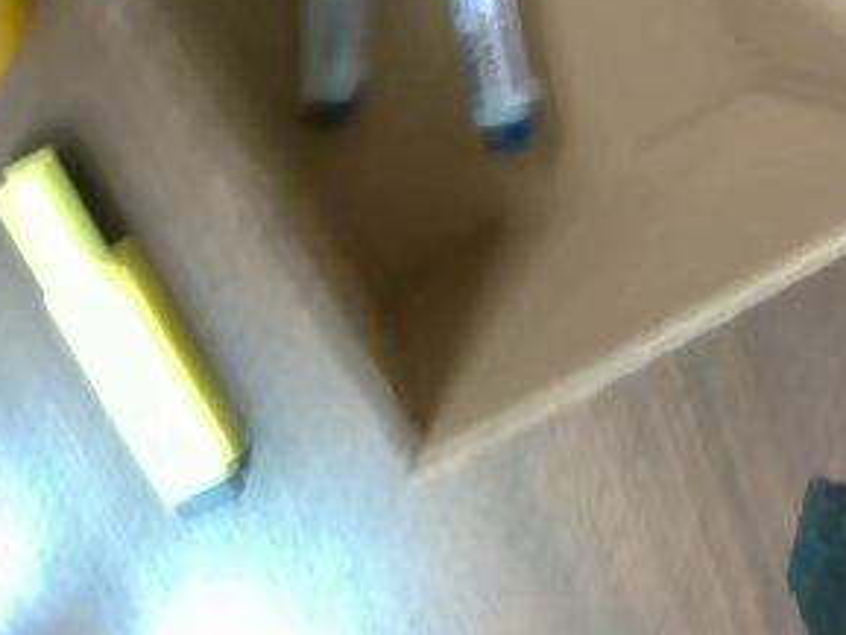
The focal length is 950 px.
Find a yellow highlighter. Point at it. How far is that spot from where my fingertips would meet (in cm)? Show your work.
Where the fingertips would meet: at (349, 526), depth: about 9.5 cm
Yellow highlighter: at (109, 308), depth: about 27.2 cm
Forward = object depth - fingertip depth = 27.2 - 9.5 = 17.7 cm
Right of the fingertips: about -6.9 cm
Down from the fingertips: about 0.3 cm
Total distance = sqrt(forward^2 + right^2 + down^2) = sqrt(17.7^2 + (-6.9)^2 + 0.3^2) = 19.0 cm
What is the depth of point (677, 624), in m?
0.317
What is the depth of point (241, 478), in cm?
30.1
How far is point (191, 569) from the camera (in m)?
0.308
